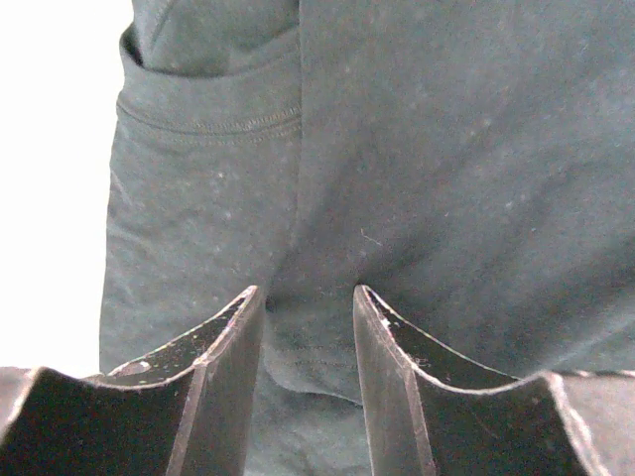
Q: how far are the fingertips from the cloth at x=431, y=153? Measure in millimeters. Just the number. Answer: 69
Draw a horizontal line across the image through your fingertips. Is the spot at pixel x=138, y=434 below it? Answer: yes
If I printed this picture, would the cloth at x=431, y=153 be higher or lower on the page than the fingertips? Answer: higher
